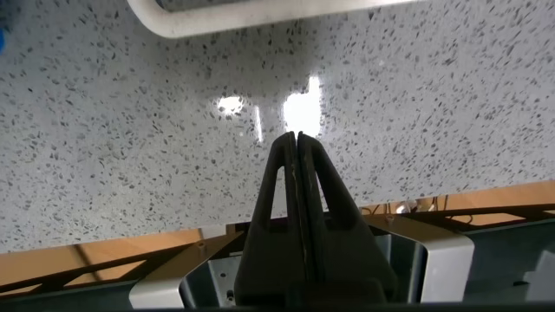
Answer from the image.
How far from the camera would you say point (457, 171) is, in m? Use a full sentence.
Relative to the camera, point (457, 171) sits at a depth of 0.212m.
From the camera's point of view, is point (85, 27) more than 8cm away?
yes
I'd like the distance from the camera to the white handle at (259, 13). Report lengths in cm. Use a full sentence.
The distance from the camera to the white handle at (259, 13) is 14.7cm.
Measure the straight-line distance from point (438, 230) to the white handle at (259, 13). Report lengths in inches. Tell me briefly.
Straight-line distance, point (438, 230) to the white handle at (259, 13): 11.5in.
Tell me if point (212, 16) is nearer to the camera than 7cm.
no
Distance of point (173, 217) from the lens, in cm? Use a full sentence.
In this image, the depth of point (173, 217) is roughly 21.1cm.
